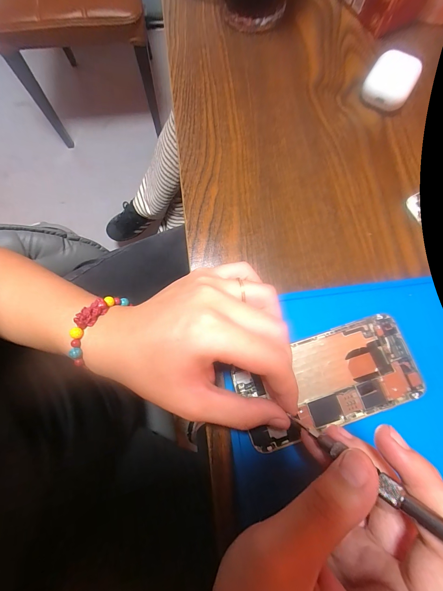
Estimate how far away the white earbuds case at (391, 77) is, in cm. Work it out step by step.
Edge pixels: (406, 53), (375, 108)
Real span parallel to the image plane ≈ 6.3 cm
Span in the image = √((406 − 375)² + (108 − 53)²) = 63 px
Focal length ≈ 270 px
Distance from the camera = focal length × real span ÷ span in the image = 270 × 6.3 ÷ 63 = 27.0 cm
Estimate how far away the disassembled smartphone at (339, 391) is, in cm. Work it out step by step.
Edge pixels: (248, 432), (418, 369)
Real span parallel to the image plane ≈ 13.8 cm
Span in the image = √((418 − 248)² + (432 − 369)²) = 181 px
Distance from the camera = focal length × real span ÷ span in the image = 270 × 13.8 ÷ 181 = 20.6 cm
